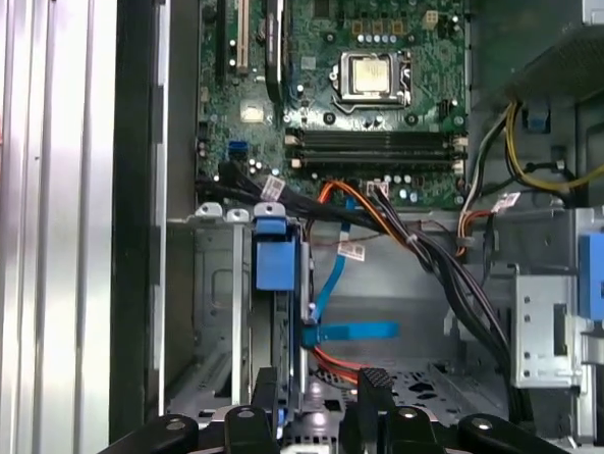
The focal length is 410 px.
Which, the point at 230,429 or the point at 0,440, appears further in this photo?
the point at 0,440

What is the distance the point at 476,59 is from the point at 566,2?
0.435 feet

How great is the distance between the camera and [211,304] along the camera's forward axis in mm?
379

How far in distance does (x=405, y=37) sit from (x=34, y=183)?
0.38 meters

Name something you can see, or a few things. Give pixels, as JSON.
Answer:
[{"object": "flat blue ribbon cable", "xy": [352, 329]}]

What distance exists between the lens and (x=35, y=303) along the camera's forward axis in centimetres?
38.4

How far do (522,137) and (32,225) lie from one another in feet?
1.57

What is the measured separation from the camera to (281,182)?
294 millimetres

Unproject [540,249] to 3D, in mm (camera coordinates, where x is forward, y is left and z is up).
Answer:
(259, -153, -14)

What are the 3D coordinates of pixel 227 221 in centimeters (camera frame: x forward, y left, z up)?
(22.7, 4.2, 0.3)

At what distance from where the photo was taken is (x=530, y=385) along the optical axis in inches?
8.73

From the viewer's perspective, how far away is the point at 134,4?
21.4cm

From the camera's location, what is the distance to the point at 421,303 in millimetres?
387

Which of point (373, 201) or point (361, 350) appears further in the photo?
point (361, 350)

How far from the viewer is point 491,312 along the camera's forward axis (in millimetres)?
271

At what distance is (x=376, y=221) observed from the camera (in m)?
0.32

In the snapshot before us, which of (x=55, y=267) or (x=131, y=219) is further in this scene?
(x=55, y=267)

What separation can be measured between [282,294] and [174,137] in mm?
155
